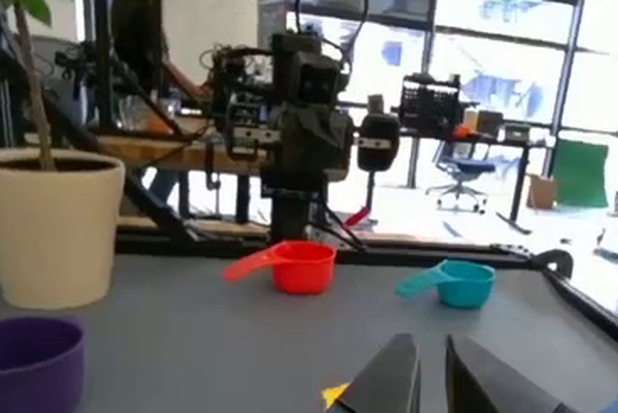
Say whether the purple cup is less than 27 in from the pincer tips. yes
